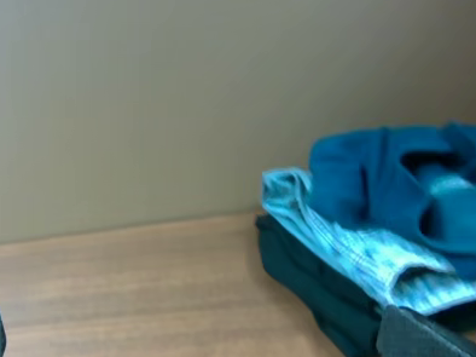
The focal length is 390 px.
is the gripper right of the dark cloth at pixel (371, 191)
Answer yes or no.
no
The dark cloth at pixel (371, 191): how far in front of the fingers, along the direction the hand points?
about 12.2 in
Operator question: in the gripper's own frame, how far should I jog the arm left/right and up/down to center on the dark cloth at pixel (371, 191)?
right by 7.2 in, down by 4.6 in
